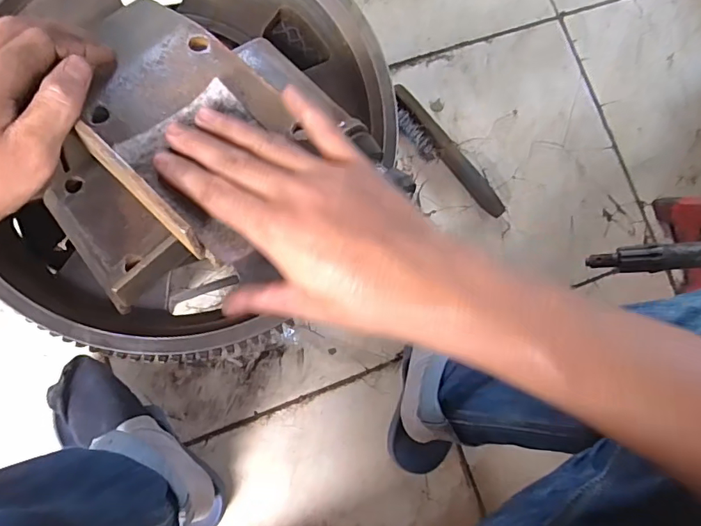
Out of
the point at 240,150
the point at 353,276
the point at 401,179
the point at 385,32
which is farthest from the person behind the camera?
the point at 385,32

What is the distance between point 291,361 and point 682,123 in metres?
0.70

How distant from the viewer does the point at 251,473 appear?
618 millimetres

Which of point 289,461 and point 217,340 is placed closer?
point 217,340

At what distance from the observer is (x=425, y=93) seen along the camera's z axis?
0.71 meters

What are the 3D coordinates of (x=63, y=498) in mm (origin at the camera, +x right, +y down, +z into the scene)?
(-226, 186, 360)

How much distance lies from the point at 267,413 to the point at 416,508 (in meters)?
0.24

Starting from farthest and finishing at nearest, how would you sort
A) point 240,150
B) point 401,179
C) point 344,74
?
point 344,74 > point 401,179 > point 240,150

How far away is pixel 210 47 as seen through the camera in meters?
0.29

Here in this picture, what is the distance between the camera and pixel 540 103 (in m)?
0.74

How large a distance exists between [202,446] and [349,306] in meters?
0.49

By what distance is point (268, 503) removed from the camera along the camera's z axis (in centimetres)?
61.4

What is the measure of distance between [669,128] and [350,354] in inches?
23.95

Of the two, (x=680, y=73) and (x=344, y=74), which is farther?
(x=680, y=73)

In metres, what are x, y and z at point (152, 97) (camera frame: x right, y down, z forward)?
(-0.119, -0.099, 0.278)

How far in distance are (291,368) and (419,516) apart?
26.4cm

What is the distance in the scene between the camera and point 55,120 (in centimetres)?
22.9

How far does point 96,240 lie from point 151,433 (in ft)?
1.05

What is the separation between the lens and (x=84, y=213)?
11.66 inches

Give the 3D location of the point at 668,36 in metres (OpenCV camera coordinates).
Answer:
(0.498, -0.357, 0.782)

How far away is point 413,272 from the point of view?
0.704 feet

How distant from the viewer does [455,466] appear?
666 millimetres
